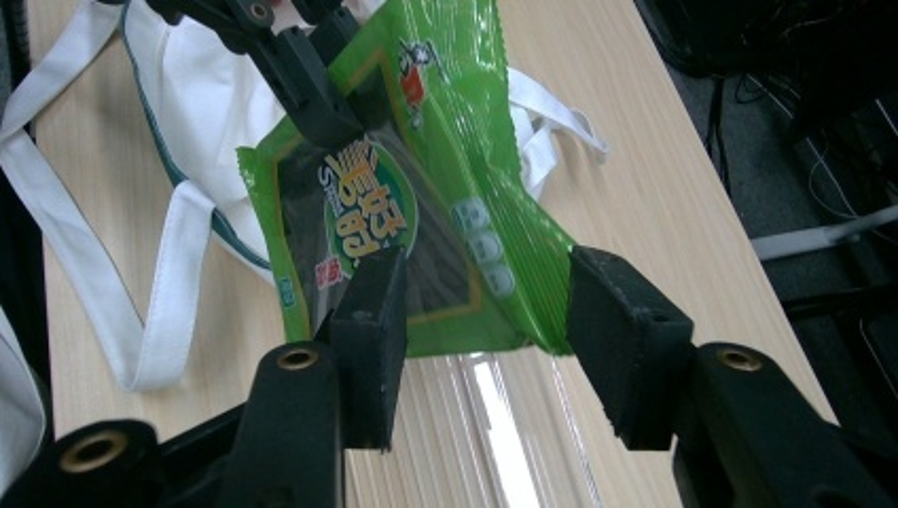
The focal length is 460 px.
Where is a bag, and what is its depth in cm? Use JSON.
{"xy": [210, 104], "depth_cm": 31.5}
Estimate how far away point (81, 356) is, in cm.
28.0
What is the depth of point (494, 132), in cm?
12.8
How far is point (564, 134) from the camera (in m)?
0.454
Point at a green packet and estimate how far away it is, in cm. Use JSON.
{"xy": [420, 187], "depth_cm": 14.2}
